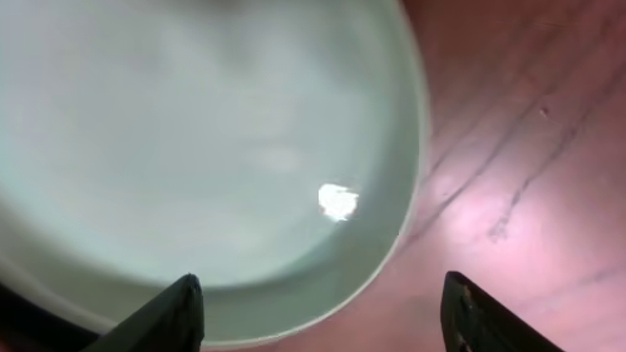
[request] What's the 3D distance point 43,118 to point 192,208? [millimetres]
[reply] 65 mm
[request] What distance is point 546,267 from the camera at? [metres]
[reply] 0.149 m
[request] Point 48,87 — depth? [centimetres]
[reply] 14.7 cm
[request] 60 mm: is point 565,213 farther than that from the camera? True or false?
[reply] true
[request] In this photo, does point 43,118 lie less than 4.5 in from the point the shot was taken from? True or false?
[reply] false
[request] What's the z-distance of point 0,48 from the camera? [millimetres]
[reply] 142 mm
